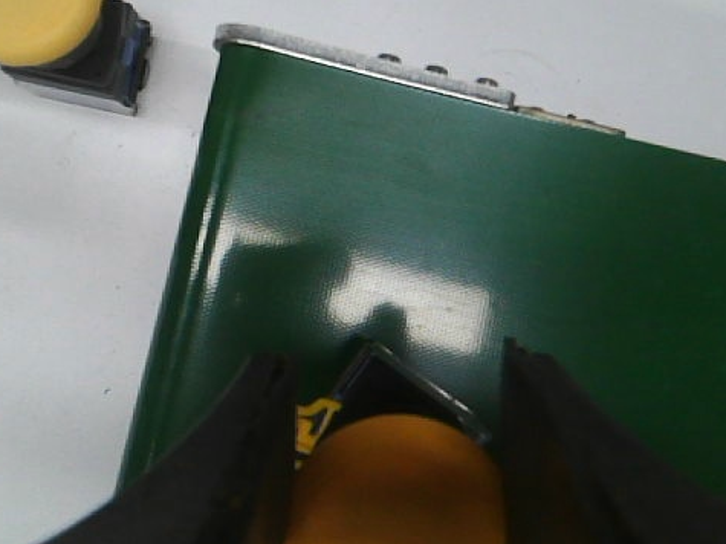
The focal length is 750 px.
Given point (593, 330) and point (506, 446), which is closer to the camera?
point (506, 446)

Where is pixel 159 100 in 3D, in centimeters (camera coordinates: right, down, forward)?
(-7.0, -6.0, 26.1)

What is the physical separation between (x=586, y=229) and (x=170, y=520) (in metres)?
0.153

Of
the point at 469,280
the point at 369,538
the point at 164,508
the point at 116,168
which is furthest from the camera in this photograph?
the point at 116,168

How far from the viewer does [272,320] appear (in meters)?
0.194

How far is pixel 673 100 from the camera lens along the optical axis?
27.7 cm

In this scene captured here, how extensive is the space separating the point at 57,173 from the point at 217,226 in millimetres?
94

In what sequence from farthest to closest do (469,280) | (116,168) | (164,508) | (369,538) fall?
(116,168)
(469,280)
(369,538)
(164,508)

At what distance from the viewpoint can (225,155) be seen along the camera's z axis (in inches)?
7.63

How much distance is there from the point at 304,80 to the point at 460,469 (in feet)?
0.374

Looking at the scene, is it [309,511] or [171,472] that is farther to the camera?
[309,511]

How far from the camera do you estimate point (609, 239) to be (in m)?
0.202

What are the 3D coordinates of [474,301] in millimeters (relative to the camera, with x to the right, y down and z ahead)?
(30, 8, 199)

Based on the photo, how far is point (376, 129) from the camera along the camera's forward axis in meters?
0.196

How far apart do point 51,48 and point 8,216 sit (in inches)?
3.49

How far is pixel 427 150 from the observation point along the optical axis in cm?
19.8

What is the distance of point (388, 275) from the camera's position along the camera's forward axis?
0.646 feet

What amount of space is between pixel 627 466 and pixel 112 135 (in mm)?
219

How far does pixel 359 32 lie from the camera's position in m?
0.268

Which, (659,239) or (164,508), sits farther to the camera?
(659,239)

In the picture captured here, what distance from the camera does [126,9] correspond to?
0.224m

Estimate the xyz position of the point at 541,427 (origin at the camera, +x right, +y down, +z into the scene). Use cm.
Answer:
(2.5, 2.1, 10.3)

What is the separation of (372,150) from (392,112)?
12 millimetres
